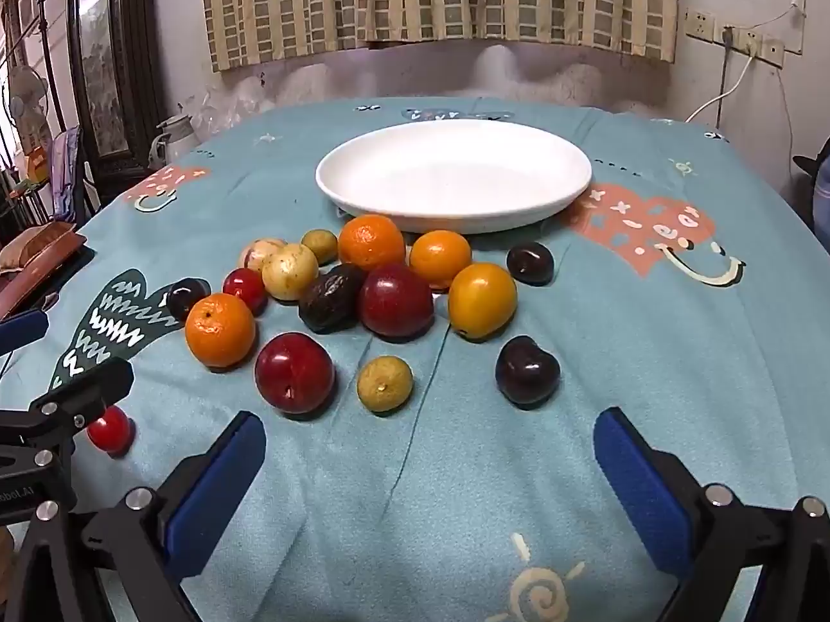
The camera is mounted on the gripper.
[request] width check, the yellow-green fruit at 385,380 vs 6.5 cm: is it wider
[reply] nope
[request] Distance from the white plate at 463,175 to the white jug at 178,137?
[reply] 95.7 cm
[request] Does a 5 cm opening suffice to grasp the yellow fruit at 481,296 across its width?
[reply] yep
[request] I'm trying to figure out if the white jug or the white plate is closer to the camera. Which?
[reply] the white plate
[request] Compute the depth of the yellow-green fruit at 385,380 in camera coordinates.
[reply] 17.7 cm
